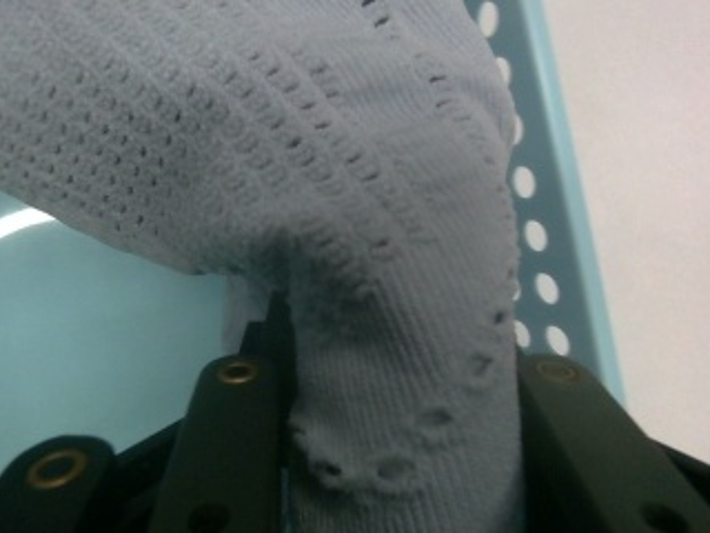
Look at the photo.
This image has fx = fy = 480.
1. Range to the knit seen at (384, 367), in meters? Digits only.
0.069
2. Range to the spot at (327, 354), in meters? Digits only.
0.072
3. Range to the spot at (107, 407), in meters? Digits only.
0.171
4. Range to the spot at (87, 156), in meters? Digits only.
0.077
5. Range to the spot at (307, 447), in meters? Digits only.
0.069
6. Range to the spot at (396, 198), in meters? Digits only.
0.070
